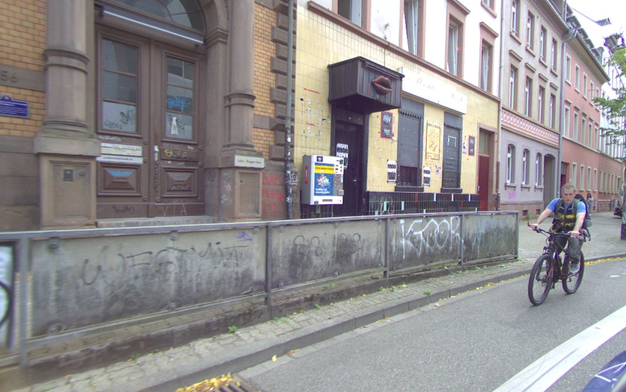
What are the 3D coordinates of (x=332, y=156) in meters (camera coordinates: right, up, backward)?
(0.42, 0.84, -7.81)

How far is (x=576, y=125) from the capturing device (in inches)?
967

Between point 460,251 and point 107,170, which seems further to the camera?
point 460,251

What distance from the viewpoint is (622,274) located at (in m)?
6.69

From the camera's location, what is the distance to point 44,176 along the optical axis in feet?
14.6

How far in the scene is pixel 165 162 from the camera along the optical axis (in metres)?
6.46

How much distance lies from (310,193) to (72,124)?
4316 mm

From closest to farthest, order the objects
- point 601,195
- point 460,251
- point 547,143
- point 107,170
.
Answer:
1. point 107,170
2. point 460,251
3. point 547,143
4. point 601,195

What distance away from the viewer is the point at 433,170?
1175 centimetres

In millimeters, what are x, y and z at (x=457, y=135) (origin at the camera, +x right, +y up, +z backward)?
(5216, 2100, -12778)

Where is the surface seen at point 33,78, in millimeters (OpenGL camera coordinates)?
(-3653, 1481, -4763)

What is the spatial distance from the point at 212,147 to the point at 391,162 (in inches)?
209

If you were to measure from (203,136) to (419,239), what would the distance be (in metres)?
4.36

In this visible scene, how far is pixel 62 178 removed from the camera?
4586 millimetres

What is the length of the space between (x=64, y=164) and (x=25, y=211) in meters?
0.73

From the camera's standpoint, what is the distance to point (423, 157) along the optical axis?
1121 centimetres

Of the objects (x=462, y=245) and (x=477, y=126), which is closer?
(x=462, y=245)

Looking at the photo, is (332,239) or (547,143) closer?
(332,239)

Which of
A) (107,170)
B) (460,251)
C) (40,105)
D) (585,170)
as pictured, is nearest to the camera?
(40,105)

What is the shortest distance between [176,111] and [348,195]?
4.55 meters

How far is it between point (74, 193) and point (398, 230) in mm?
4473

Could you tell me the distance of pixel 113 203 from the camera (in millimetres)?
5869

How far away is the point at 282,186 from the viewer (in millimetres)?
7304
